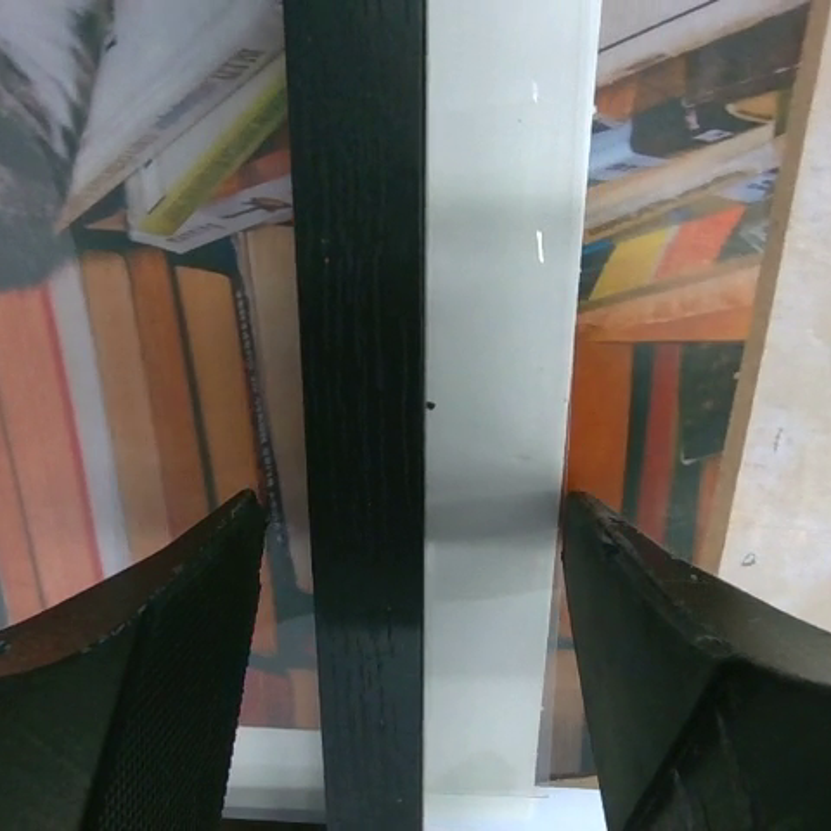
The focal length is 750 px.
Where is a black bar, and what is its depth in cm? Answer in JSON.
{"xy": [354, 38], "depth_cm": 12.0}
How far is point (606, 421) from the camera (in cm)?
14.8
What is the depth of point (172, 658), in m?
0.093
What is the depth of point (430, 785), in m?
0.177
